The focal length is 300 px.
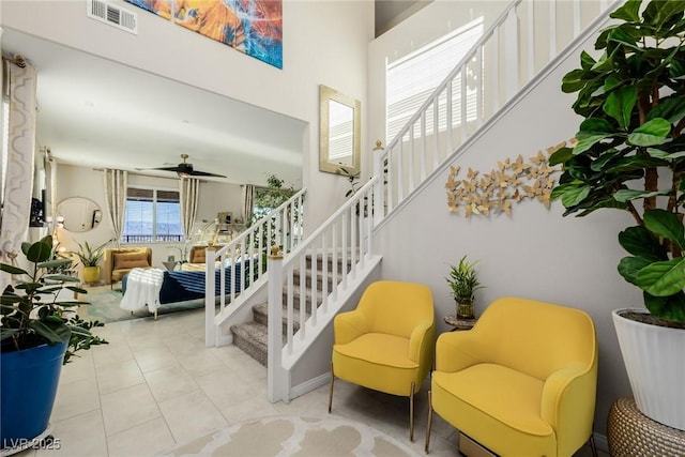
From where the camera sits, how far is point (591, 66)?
1.37 meters

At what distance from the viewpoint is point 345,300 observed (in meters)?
2.67

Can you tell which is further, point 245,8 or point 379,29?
point 379,29

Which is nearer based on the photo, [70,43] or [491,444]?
[491,444]

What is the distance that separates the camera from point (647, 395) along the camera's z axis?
1.29m

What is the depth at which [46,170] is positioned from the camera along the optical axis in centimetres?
617

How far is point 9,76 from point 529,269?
4482mm

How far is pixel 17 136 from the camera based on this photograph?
8.34 feet

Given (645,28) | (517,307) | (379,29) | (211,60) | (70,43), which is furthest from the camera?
(379,29)

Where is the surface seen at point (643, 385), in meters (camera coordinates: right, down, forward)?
(1.28, 0.67, 1.29)

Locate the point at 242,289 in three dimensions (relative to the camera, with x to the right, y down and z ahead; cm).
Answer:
(-116, 71, 350)

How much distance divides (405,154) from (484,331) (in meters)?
3.03

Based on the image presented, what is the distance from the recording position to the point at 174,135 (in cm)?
481

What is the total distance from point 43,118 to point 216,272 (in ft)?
10.6

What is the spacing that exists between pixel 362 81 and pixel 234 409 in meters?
4.61

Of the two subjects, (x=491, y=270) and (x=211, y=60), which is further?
(x=211, y=60)

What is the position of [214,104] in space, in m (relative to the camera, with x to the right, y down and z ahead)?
(-1.49, -1.45, 3.53)

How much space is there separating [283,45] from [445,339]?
3.83m

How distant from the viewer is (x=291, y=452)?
1.73 metres

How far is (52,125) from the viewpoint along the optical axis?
14.7 feet

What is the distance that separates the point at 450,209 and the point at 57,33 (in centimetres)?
347

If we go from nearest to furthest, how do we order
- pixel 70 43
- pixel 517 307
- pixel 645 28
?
pixel 645 28, pixel 517 307, pixel 70 43

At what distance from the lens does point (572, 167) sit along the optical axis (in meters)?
1.46
